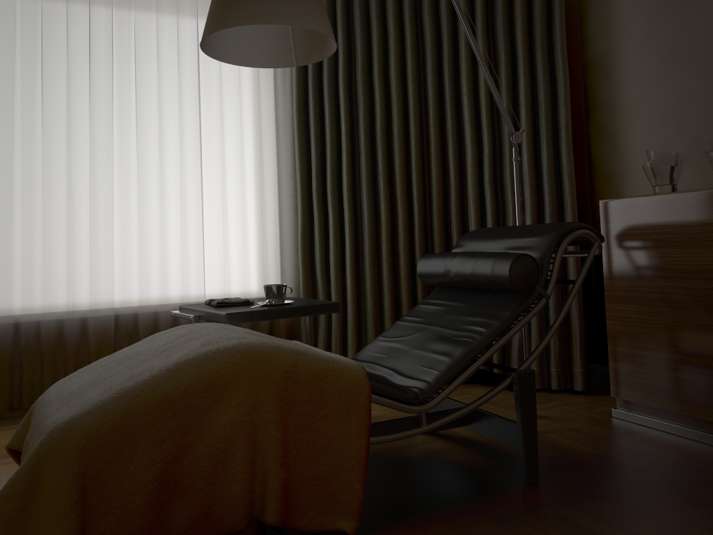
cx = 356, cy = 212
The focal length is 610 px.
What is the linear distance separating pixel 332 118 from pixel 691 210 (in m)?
1.88

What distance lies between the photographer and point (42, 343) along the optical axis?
2952 millimetres

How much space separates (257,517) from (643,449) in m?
1.40

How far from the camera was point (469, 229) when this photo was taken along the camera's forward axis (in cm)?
323

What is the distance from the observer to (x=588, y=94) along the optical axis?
10.5 ft

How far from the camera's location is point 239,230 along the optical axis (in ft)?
11.2

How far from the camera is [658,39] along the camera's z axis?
2.82 m

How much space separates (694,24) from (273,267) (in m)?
2.40

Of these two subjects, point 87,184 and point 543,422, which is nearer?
point 543,422

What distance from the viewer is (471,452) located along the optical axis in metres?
2.18

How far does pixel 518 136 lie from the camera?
8.67 ft

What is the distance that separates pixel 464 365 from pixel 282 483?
2.11 ft

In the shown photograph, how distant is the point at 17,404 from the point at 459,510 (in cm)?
225

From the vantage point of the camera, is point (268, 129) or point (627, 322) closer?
point (627, 322)

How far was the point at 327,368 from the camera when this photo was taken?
162cm

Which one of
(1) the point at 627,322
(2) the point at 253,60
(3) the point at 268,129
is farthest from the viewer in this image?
(3) the point at 268,129

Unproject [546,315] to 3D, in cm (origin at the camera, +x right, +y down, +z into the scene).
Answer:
(94, 51, 305)

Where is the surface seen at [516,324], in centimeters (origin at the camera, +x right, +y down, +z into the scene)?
(50, 35, 193)

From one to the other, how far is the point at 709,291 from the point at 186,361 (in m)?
1.77

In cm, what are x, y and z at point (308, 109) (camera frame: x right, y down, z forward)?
(-28, -59, 354)

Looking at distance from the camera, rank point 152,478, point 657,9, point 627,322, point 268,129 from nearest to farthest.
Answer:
point 152,478
point 627,322
point 657,9
point 268,129

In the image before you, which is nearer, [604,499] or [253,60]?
[604,499]

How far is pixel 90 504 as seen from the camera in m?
1.34
